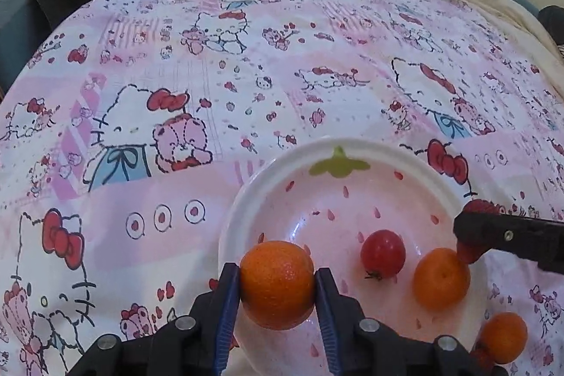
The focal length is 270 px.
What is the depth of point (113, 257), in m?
0.152
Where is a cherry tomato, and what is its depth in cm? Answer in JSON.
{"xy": [383, 254], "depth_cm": 16.1}
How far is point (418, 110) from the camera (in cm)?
22.1
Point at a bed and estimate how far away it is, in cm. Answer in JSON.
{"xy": [187, 101], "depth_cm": 21.9}
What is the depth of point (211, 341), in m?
0.070
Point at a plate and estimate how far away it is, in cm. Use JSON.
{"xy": [230, 231], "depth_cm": 16.1}
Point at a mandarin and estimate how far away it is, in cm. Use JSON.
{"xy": [276, 284], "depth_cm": 10.6}
